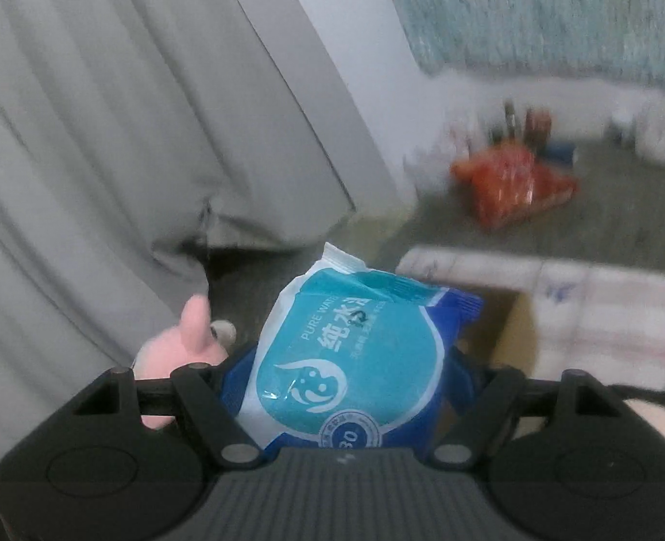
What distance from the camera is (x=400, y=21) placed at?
1344 mm

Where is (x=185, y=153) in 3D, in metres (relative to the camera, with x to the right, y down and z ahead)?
(-0.584, -0.461, 1.299)

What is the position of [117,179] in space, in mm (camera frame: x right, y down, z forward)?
(-798, -330, 1138)

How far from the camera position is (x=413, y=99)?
1.45 meters

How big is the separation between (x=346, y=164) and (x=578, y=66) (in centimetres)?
109.6

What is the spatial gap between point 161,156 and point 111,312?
61.1 centimetres

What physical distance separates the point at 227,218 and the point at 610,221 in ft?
4.81

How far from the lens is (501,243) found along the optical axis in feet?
3.65

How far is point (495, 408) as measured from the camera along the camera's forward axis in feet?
0.23

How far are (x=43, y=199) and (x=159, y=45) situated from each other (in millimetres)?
689

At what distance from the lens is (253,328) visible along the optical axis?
1.43 metres

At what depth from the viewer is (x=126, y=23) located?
93.6 centimetres

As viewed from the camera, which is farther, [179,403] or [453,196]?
[453,196]

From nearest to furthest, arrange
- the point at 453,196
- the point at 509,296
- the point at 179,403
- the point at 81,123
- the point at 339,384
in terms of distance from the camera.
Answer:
the point at 179,403 → the point at 339,384 → the point at 509,296 → the point at 81,123 → the point at 453,196

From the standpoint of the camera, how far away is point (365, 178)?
1493 millimetres

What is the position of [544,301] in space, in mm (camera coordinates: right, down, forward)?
(284, 43, 425)

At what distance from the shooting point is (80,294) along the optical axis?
976mm

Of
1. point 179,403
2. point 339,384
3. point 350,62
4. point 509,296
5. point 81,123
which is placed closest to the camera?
point 179,403

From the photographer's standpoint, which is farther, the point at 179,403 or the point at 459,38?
the point at 459,38

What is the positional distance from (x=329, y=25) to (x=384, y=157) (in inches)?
22.01

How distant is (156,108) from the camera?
1139 mm

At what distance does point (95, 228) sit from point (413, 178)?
4.172 ft
